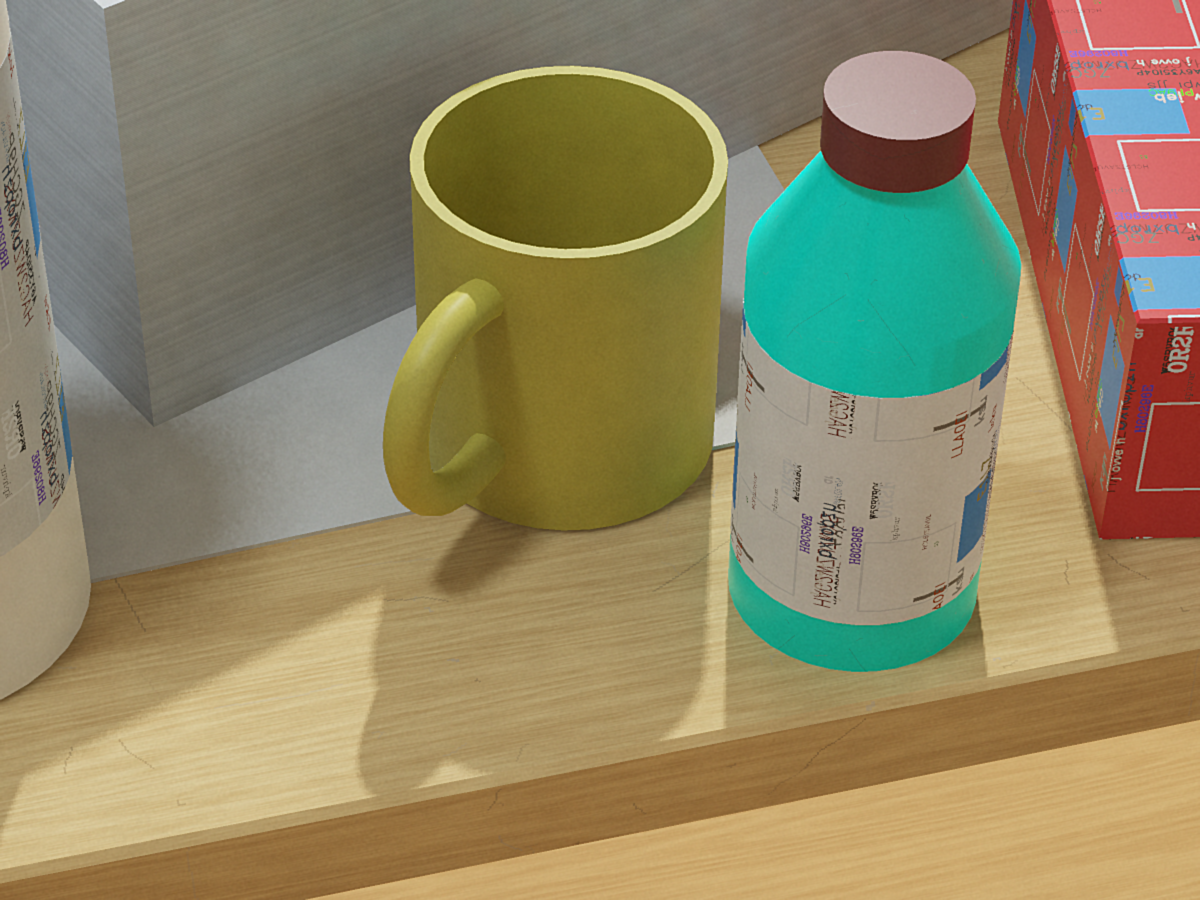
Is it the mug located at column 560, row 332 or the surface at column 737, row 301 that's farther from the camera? The surface at column 737, row 301.
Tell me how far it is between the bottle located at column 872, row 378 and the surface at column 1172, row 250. ~10.0 centimeters.
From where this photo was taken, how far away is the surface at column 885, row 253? ~59.0 centimeters.
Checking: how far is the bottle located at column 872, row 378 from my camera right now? ~60.0 centimeters.
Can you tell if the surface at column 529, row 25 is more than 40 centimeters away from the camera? Yes.
